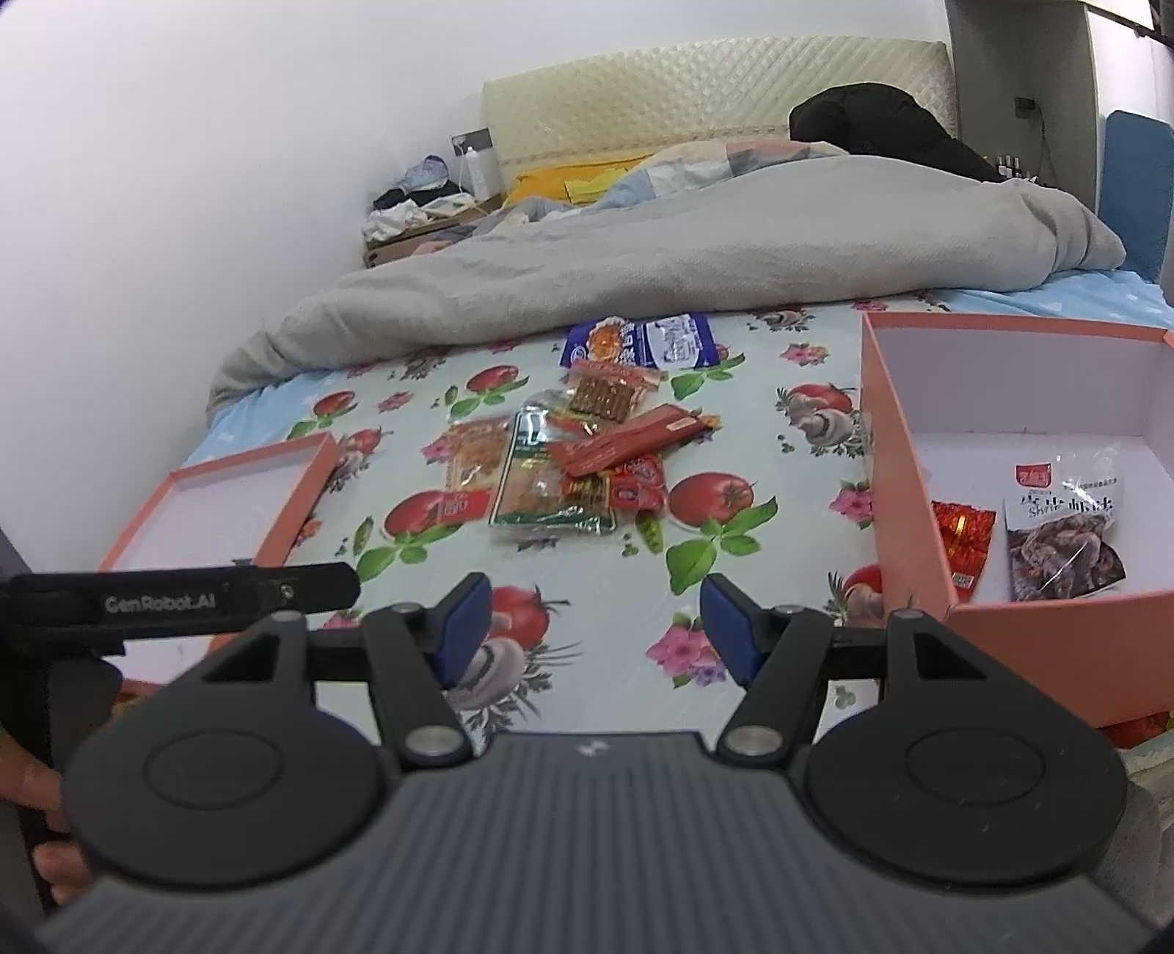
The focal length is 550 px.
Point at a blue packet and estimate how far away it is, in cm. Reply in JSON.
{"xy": [679, 343], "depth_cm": 62.0}
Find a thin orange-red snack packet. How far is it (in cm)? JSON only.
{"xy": [968, 528], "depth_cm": 30.9}
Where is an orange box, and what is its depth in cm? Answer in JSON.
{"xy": [963, 398], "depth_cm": 39.5}
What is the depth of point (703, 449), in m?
0.48
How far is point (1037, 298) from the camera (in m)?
0.60
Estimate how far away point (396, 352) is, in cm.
80.1
